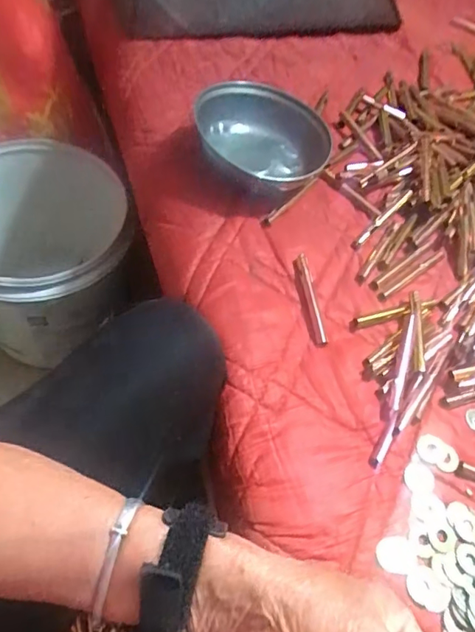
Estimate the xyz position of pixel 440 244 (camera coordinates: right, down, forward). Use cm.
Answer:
(20.4, -7.2, 50.9)

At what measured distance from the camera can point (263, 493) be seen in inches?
14.23

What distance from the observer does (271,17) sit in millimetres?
620

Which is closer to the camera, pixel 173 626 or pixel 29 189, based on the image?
pixel 173 626

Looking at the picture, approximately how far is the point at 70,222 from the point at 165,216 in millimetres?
482

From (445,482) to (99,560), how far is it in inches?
10.33

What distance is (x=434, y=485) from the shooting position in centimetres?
38.5

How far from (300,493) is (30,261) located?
2.580 ft

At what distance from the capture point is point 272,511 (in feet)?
1.166

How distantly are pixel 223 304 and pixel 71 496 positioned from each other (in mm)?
205

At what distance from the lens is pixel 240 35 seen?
0.649 m

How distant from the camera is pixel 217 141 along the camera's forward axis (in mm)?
528

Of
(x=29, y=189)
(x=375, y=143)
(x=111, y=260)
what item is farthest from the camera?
(x=29, y=189)

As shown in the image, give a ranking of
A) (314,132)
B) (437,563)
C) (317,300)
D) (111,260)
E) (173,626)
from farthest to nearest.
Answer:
1. (111,260)
2. (314,132)
3. (317,300)
4. (437,563)
5. (173,626)

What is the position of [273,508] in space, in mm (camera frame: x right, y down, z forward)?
(25, 135, 356)

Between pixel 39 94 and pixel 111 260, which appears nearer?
pixel 111 260

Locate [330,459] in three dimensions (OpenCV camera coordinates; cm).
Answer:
(7.0, 10.8, 38.1)

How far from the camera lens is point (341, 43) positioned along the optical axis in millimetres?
678

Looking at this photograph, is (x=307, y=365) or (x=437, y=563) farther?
(x=307, y=365)

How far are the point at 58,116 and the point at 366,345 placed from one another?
2.554ft

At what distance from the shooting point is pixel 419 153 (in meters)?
0.550

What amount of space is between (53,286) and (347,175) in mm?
389

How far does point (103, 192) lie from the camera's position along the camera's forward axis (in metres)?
0.895
